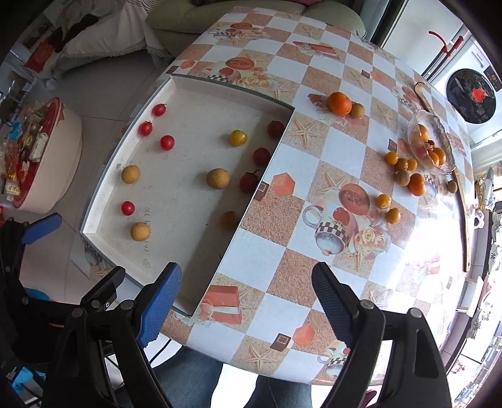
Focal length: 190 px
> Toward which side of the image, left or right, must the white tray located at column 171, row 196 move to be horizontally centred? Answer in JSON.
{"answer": "right"}
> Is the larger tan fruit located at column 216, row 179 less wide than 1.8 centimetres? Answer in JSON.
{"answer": false}
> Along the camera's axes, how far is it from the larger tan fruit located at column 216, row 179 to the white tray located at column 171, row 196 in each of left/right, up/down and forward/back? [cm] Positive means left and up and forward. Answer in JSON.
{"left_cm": 6.4, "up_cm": -1.7, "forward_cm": 2.1}
